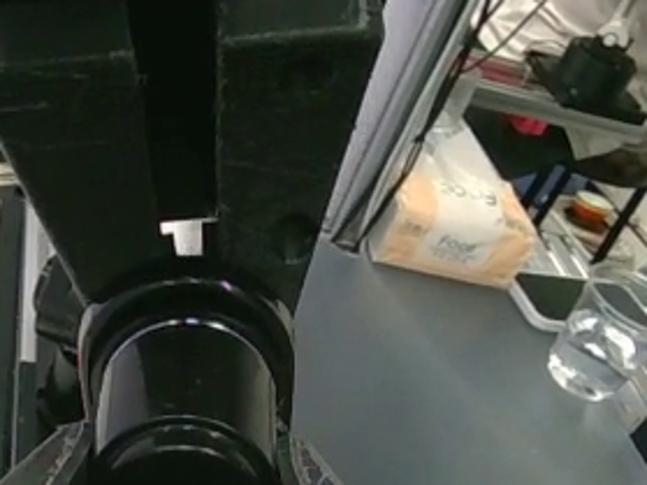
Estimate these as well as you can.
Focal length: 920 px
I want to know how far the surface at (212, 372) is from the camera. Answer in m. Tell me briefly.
Measured from the camera, the surface at (212, 372) is 0.135 m away.
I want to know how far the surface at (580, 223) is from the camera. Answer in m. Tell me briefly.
Measured from the camera, the surface at (580, 223) is 2.618 m away.
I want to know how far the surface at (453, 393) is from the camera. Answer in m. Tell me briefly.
Measured from the camera, the surface at (453, 393) is 0.744 m away.
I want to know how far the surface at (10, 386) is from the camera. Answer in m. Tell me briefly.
Measured from the camera, the surface at (10, 386) is 0.570 m away.
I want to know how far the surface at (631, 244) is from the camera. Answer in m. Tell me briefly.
Measured from the camera, the surface at (631, 244) is 2.670 m away.
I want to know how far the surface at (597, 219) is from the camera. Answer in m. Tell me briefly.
Measured from the camera, the surface at (597, 219) is 2.577 m away.
